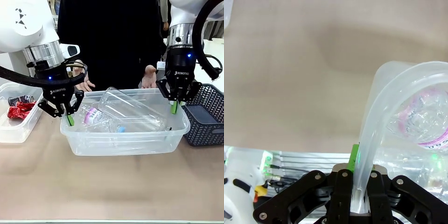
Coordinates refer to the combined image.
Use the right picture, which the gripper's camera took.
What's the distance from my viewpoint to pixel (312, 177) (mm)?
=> 104
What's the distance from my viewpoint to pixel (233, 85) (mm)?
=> 298
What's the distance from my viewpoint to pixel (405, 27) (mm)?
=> 264
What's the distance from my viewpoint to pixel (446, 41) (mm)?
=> 277
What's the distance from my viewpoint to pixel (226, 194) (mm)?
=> 356
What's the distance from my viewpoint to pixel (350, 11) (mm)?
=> 247
